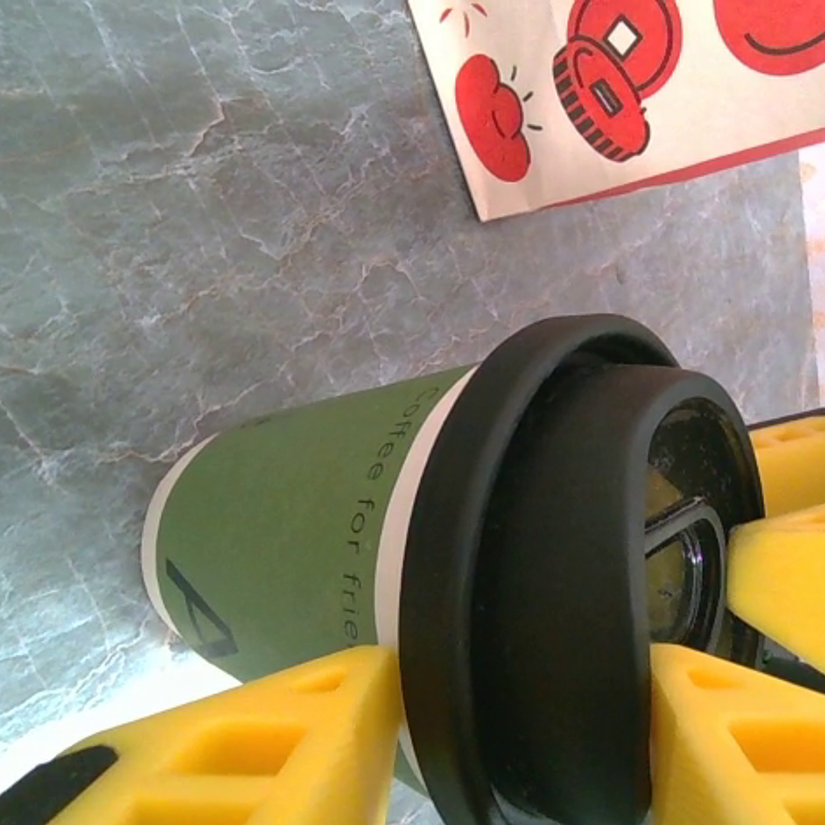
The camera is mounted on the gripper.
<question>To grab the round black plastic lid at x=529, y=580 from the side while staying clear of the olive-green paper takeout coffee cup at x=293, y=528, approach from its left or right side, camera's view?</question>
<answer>right</answer>
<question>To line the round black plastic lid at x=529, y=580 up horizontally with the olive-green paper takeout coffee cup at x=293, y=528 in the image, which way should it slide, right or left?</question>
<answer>left</answer>
